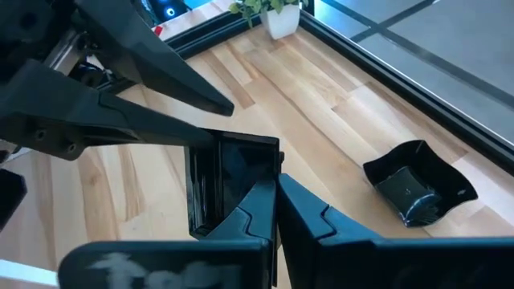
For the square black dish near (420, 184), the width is eight centimetres.
